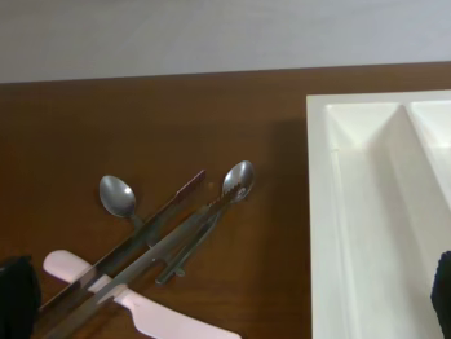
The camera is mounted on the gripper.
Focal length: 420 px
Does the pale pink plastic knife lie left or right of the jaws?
left
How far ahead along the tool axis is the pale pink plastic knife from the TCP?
12 cm
